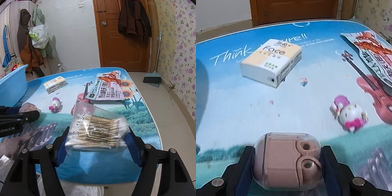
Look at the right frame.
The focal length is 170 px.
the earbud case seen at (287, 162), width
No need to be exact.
Approximately 4 cm.
